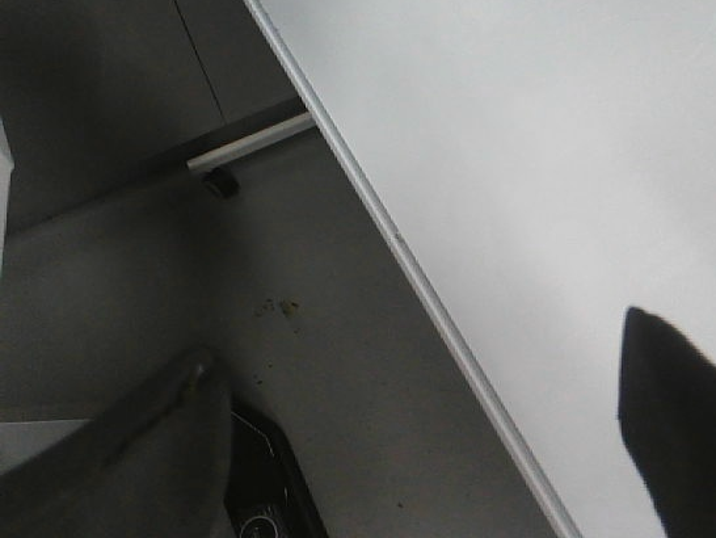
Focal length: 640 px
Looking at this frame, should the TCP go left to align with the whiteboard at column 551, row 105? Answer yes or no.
no

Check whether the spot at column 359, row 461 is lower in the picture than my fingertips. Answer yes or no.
yes

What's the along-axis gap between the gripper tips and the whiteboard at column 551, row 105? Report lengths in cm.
28.1 cm

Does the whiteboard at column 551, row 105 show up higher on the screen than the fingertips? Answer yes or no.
yes

